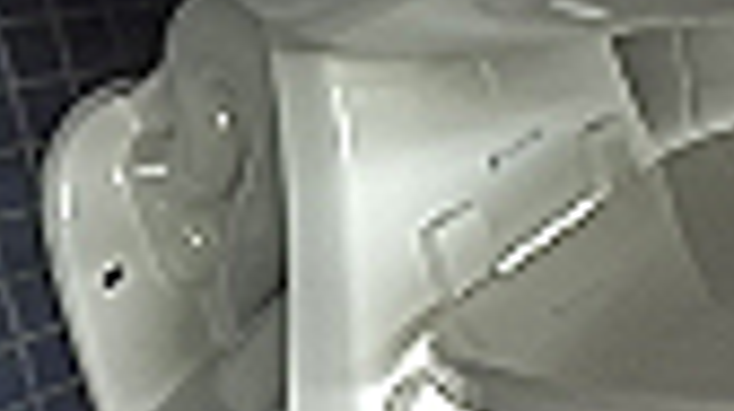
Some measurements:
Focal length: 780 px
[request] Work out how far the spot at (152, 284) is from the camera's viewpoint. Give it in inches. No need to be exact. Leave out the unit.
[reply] 28
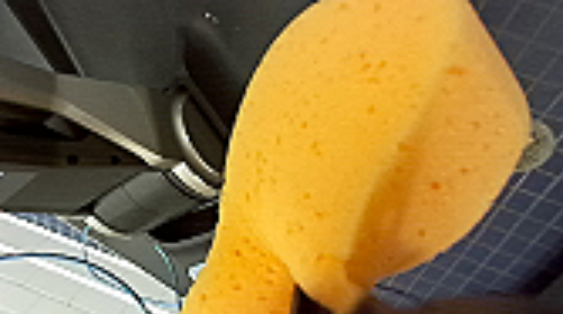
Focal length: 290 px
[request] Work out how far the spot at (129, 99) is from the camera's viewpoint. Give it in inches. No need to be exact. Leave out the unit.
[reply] 11
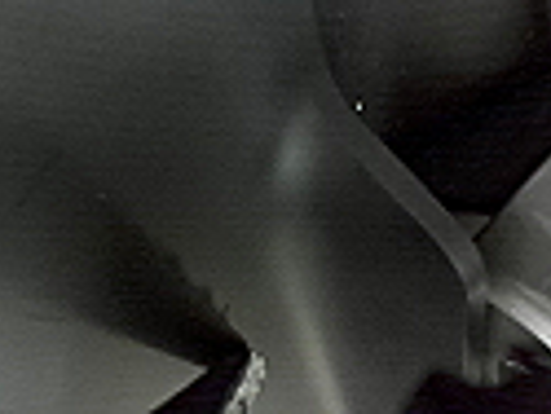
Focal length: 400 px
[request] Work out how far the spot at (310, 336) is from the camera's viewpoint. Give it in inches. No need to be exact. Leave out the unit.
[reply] 5
